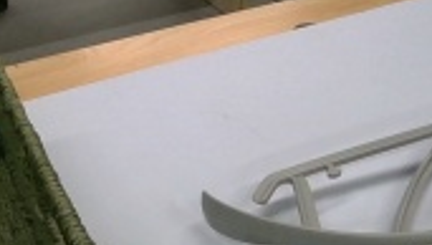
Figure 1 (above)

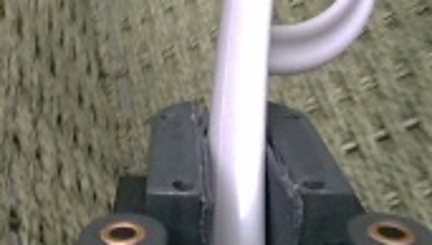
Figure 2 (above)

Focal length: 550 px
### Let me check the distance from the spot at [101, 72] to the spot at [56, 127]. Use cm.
Roughly 8.5 cm

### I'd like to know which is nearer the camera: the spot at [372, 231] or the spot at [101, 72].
The spot at [372, 231]

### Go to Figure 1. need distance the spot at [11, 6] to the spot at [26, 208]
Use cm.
Roughly 177.6 cm

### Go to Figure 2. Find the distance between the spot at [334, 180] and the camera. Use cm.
Roughly 8.2 cm

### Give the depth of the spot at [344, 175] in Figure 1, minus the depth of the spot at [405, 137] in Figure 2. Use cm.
20.0 cm

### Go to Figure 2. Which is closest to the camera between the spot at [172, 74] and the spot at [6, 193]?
The spot at [6, 193]

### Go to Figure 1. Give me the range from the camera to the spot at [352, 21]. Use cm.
Roughly 61.7 cm

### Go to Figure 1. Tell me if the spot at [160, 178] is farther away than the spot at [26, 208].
Yes

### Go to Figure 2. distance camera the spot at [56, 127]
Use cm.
Roughly 17.7 cm

